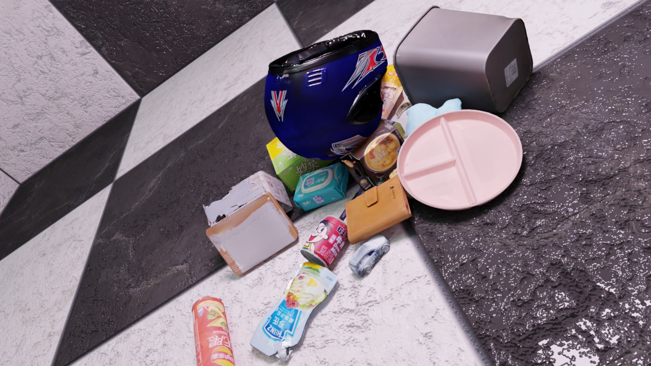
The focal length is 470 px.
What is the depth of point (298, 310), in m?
0.861
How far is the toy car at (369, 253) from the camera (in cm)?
87.9
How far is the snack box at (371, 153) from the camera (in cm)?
99.0
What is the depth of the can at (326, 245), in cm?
93.9
